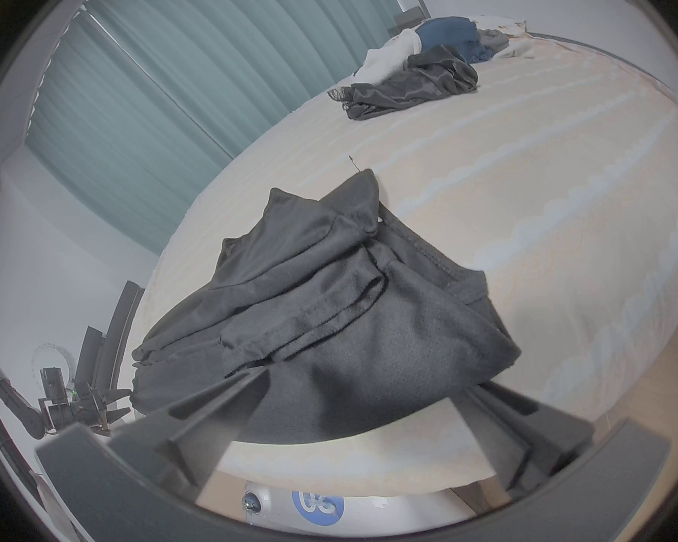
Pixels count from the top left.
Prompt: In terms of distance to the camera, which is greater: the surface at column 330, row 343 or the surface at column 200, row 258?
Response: The surface at column 200, row 258.

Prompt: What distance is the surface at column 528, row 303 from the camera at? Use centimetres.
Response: 7.5 centimeters.

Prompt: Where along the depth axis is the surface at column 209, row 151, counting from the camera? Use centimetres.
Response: 130.7 centimeters.

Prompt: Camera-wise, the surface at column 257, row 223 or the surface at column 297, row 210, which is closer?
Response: The surface at column 297, row 210.

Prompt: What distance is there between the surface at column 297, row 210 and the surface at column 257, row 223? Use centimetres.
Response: 9.4 centimeters.

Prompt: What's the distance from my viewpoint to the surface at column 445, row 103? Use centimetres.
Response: 20.3 centimeters.

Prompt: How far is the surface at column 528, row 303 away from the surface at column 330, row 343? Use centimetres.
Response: 11.5 centimeters.

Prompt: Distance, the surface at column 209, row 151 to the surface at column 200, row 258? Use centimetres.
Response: 153.2 centimeters.

